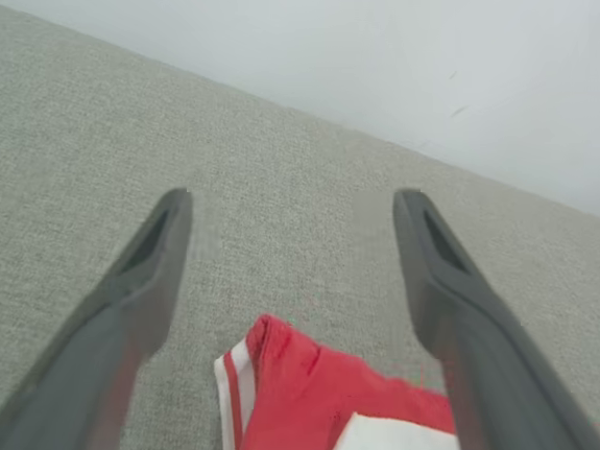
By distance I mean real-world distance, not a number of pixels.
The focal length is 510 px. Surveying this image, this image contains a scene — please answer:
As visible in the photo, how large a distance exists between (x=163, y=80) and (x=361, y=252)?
0.188m

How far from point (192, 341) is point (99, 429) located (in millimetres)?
142

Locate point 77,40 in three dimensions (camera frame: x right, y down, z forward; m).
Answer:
(-0.161, -0.134, 0.351)

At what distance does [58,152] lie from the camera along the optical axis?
0.252 meters

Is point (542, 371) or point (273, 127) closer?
point (542, 371)

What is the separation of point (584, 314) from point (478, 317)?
0.311m

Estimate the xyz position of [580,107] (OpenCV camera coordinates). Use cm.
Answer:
(31.9, -13.5, 56.5)

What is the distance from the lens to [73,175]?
0.801ft

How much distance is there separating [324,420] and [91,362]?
12.2 centimetres

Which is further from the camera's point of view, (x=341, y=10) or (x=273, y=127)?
(x=341, y=10)

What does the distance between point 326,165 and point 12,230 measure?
0.653 feet

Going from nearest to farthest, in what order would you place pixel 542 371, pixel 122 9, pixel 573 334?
pixel 542 371, pixel 573 334, pixel 122 9

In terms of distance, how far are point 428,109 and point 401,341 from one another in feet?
1.224

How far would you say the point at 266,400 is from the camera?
0.565ft

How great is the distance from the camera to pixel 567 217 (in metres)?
0.454

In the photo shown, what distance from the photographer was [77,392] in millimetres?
66

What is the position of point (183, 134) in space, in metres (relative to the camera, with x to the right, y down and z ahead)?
(-0.072, -0.056, 0.305)

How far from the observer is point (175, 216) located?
0.098 meters

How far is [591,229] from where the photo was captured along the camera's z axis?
1.507 feet

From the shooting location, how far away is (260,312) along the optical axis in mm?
229

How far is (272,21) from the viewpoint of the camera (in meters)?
0.485

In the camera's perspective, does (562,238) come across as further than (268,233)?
Yes

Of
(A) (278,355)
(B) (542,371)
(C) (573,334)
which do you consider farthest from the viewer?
(C) (573,334)
